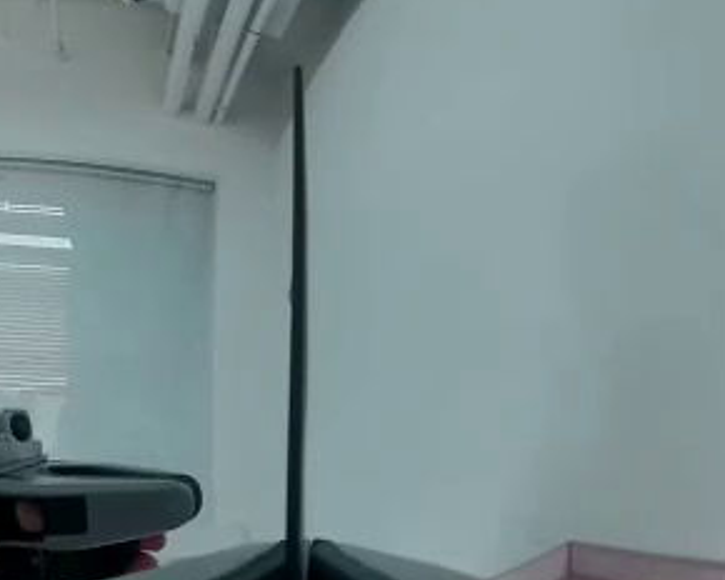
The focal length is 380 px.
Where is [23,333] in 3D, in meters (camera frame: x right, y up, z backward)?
(-1.262, -0.113, -1.081)

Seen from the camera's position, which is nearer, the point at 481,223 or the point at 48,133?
the point at 481,223

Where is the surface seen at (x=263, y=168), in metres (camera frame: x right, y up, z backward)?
(-0.471, 0.609, -1.826)

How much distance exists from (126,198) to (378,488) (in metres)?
1.523

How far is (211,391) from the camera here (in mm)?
1377

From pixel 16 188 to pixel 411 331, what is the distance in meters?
1.691

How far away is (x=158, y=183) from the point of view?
155.1 centimetres

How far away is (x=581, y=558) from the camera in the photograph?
1.283ft

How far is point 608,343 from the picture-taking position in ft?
1.506

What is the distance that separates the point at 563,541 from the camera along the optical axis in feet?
1.419

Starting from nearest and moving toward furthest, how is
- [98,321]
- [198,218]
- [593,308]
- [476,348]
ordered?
1. [593,308]
2. [476,348]
3. [98,321]
4. [198,218]

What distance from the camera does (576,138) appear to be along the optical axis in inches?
21.00

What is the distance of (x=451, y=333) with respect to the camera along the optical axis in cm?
70.4

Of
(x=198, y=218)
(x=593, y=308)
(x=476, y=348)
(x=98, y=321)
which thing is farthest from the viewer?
(x=198, y=218)

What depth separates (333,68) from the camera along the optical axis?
4.498ft

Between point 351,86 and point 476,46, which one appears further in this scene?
point 351,86

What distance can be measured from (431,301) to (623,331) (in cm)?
37.5

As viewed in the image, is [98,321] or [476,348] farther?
[98,321]

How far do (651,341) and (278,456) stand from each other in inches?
50.45

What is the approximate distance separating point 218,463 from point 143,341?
573 millimetres

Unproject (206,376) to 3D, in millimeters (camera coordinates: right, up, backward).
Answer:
(-620, -333, -1390)

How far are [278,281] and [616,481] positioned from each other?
4.473ft

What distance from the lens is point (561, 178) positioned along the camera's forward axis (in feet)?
1.814
